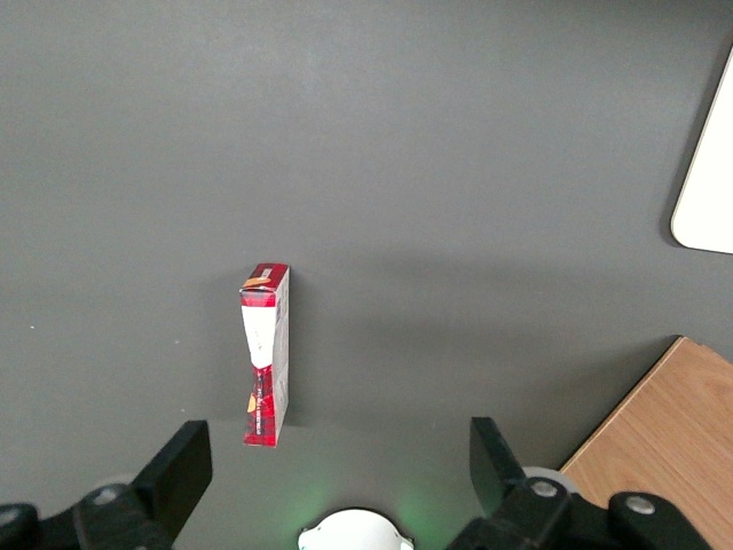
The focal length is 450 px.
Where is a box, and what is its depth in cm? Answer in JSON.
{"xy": [263, 295], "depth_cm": 49.4}
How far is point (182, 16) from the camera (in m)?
0.497
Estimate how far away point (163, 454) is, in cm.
12.4
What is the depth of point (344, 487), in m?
0.695
